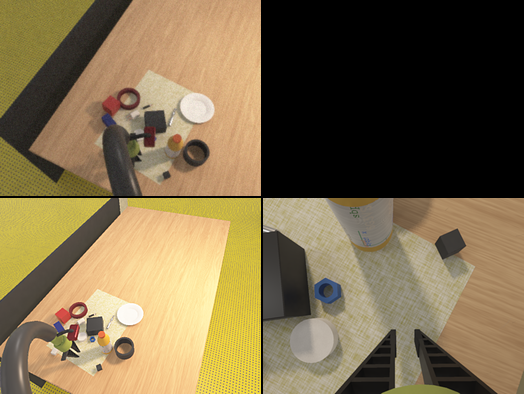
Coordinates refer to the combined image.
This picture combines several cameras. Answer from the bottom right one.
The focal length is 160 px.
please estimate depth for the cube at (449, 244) Roughly 7.1 inches.
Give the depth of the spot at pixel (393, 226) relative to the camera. Looks like 8.1 inches.
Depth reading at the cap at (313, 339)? About 7.0 inches from the camera.
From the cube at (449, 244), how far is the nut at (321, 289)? About 6.1 inches.
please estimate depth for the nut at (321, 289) It's roughly 7.5 inches from the lens.
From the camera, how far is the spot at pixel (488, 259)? Looks like 8.0 inches.
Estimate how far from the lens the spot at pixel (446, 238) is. The camera is 7.1 inches from the spot at pixel (446, 238).
